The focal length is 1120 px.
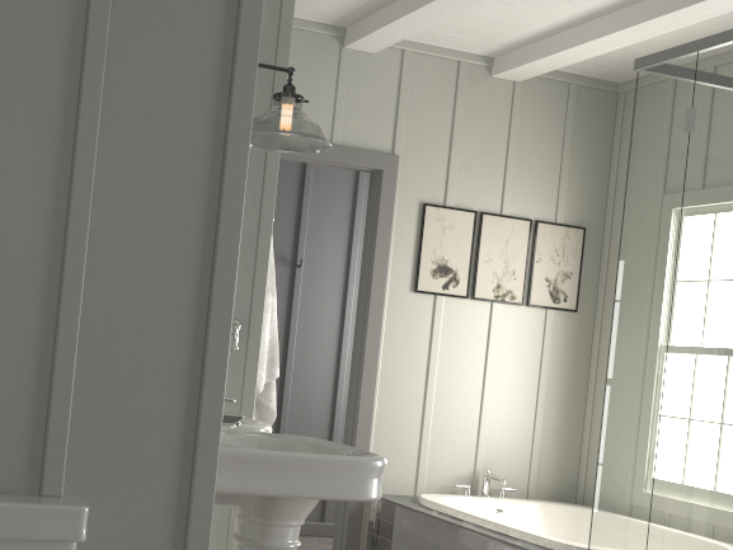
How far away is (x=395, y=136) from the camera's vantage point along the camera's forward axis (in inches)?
230

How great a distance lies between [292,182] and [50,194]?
15.4 ft

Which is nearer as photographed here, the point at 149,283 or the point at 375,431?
the point at 149,283

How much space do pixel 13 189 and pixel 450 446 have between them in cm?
399

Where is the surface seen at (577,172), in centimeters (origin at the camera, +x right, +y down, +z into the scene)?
(112, -55, 634)

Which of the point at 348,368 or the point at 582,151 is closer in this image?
the point at 582,151

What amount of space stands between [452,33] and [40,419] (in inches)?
153

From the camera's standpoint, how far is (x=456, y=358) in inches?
236

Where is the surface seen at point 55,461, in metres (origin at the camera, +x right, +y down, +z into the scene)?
(-0.66, 0.40, 2.32)

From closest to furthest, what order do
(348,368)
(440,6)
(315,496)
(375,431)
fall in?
(315,496)
(440,6)
(375,431)
(348,368)

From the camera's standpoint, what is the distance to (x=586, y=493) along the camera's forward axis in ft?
20.5

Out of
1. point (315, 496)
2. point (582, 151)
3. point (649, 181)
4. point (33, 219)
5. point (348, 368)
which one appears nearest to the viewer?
point (33, 219)

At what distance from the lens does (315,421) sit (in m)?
7.05

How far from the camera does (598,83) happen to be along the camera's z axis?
21.0ft

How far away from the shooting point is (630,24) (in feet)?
16.8

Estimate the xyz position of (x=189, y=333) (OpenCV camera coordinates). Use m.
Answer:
(-0.39, 0.13, 2.47)

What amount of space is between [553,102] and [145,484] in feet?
14.3

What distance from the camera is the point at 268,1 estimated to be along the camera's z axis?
14.7 ft

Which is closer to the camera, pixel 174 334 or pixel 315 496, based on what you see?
pixel 174 334

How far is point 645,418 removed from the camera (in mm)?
4105

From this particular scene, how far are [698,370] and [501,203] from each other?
2.35 meters

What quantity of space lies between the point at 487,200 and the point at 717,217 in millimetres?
2224

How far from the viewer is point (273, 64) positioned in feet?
14.7
